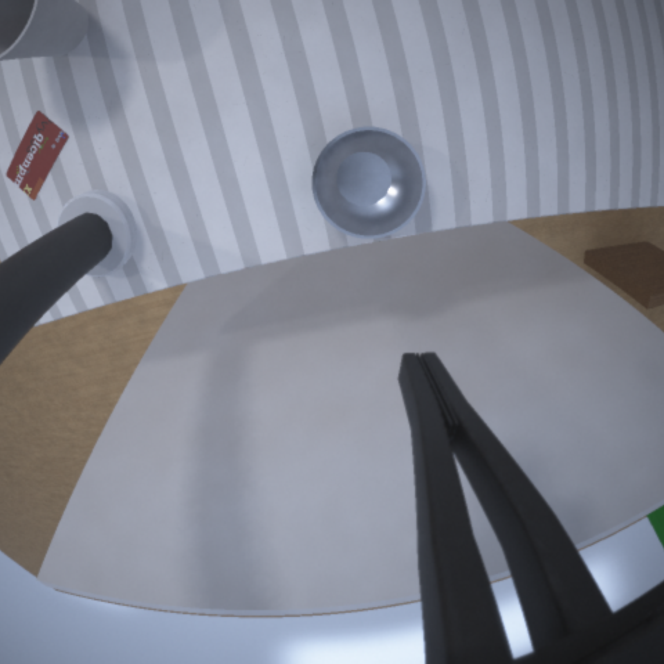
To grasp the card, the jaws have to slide left.
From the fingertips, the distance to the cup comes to 13.6 inches.
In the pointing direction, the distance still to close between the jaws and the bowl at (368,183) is 9.3 inches.
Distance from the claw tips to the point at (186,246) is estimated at 11.3 inches.
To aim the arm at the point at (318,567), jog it 0.8 inches to the left and 10.1 inches down.
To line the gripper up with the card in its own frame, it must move 3.2 inches up.
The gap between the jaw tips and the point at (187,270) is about 11.5 inches.
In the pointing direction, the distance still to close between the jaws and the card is 9.9 inches.
